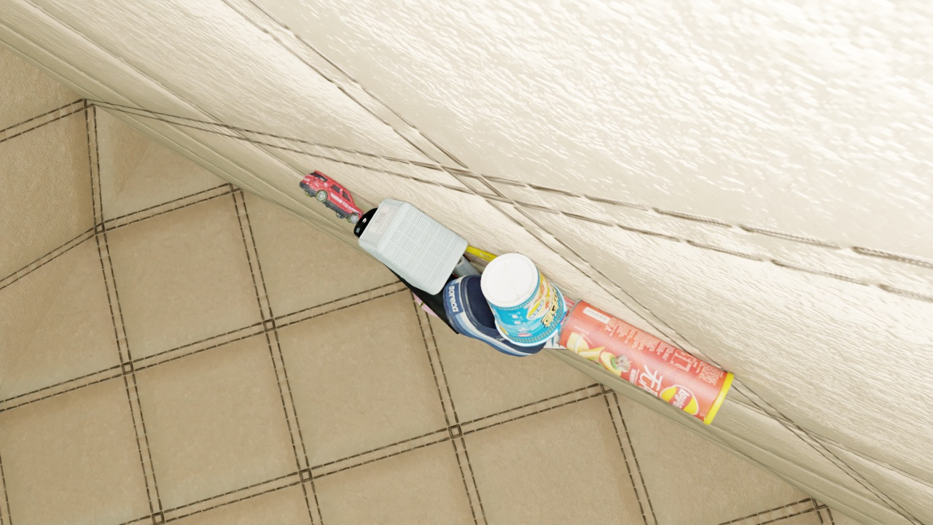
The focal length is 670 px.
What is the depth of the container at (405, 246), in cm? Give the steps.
Edges: (370, 218), (452, 271)
Actual size parallel to the image plane ≈ 13.5 cm
Apparent size = √((452 - 370)² + (271 - 218)²) = 98 px
Depth = focal length · actual size / apparent size = 670 · 13.5 / 98 = 92.3 cm
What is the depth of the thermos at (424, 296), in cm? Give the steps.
Edges: (353, 232), (449, 320)
Actual size parallel to the image plane ≈ 21.3 cm
Apparent size = √((449 - 353)² + (320 - 232)²) = 130 px
Depth = focal length · actual size / apparent size = 670 · 21.3 / 130 = 109.8 cm
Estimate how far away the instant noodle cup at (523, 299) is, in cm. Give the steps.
Edges: (487, 264), (555, 336)
Actual size parallel to the image plane ≈ 12.4 cm
Apparent size = √((555 - 487)² + (336 - 264)²) = 99 px
Depth = focal length · actual size / apparent size = 670 · 12.4 / 99 = 83.9 cm
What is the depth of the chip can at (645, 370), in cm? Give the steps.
Edges: (563, 321), (724, 400)
Actual size parallel to the image plane ≈ 23.2 cm
Apparent size = √((724 - 563)² + (400 - 321)²) = 179 px
Depth = focal length · actual size / apparent size = 670 · 23.2 / 179 = 86.8 cm
